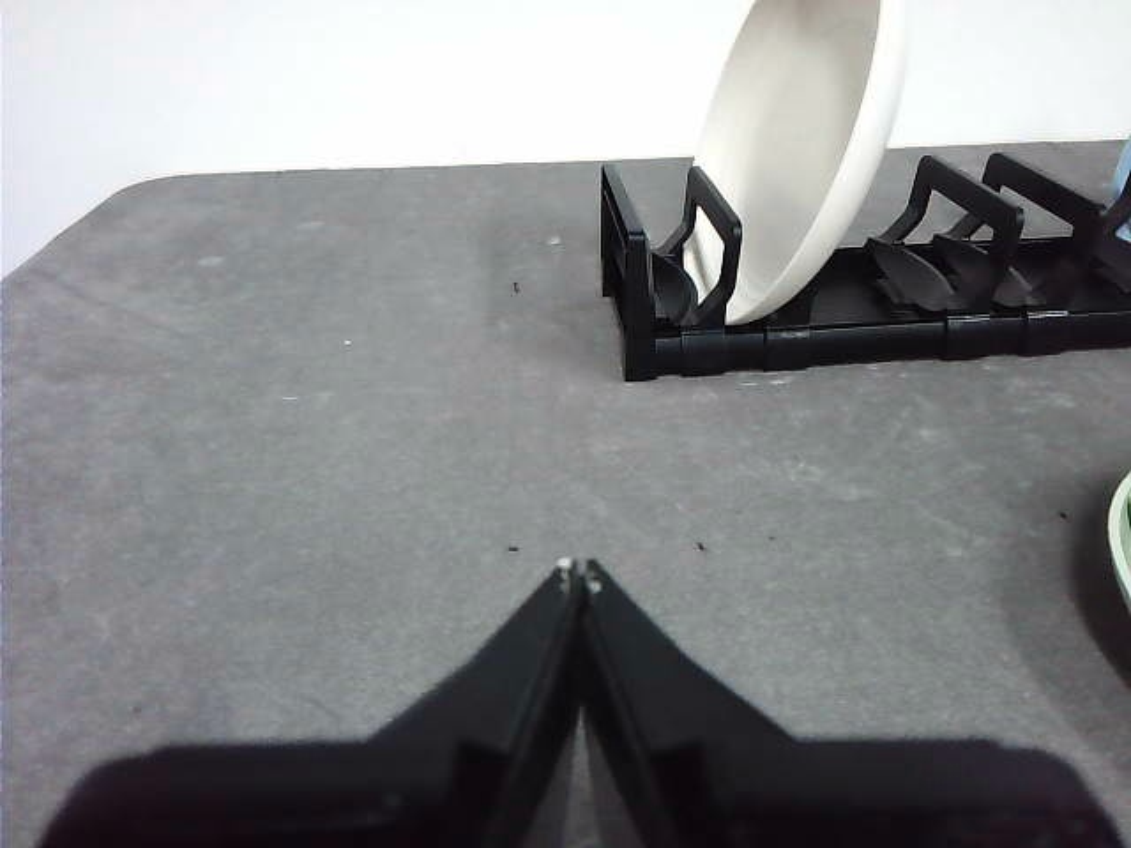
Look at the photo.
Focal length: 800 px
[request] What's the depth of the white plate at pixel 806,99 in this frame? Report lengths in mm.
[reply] 424 millimetres.
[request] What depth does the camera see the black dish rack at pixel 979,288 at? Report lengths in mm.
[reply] 425 millimetres.
